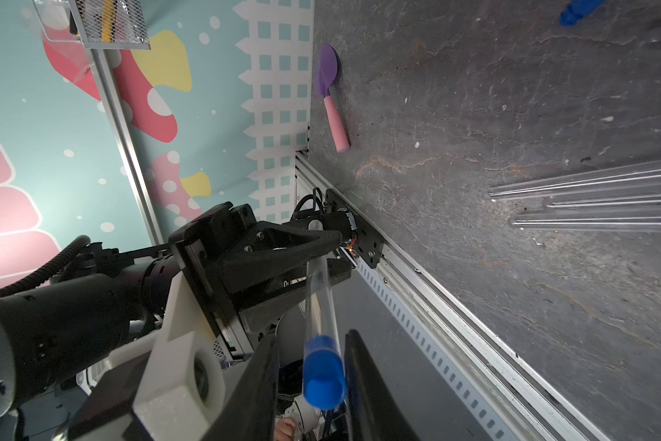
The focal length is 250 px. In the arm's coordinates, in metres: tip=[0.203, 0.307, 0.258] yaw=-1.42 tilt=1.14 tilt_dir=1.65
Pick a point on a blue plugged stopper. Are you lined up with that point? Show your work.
Blue plugged stopper: at (332, 394)
Spot straight below the gripper: (604, 228)
Error right in the picture: about 0.019 m (measured parallel to the ground, though from here the point appears left of the landing spot)
Error up in the picture: about 0.007 m (measured parallel to the ground, though from here the point appears below the landing spot)
Picture right, in the arm's axes = (cos(yaw), sin(yaw)) = (cos(-1.42), sin(-1.42)) = (0.150, -0.989)
Picture up, in the arm's axes = (-sin(yaw), cos(yaw)) = (0.989, 0.150)
Move = error right * picture right + error up * picture up = 0.019 * (0.150, -0.989) + 0.007 * (0.989, 0.150) = (0.010, -0.018) m
Goal = tip + move = (0.203, 0.307) + (0.010, -0.018) = (0.213, 0.289) m
Length of the move = sqrt(0.010^2 + (-0.018)^2) = 0.021 m
Lined up (within 0.02 m)? 0.021 >= 0.02, so no
